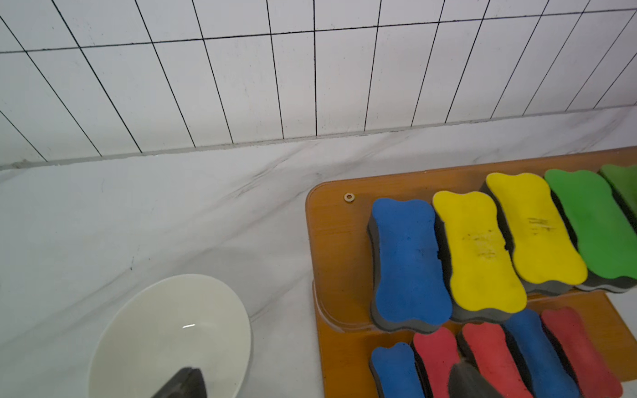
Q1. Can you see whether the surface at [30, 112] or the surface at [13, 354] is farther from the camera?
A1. the surface at [30, 112]

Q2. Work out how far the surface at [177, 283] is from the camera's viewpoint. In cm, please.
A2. roughly 25.8 cm

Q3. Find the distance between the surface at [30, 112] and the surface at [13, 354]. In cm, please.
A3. roughly 27.7 cm

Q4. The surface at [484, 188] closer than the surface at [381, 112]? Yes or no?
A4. yes

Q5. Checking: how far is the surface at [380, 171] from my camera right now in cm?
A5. roughly 40.8 cm

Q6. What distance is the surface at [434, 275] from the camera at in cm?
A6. roughly 15.7 cm

